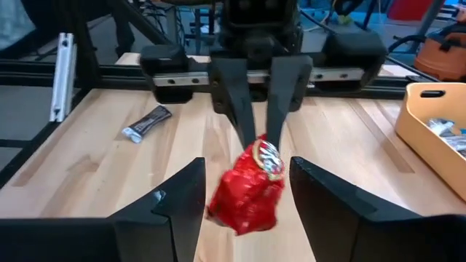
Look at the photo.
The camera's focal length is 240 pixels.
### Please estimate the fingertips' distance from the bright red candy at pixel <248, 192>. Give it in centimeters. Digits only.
1.8

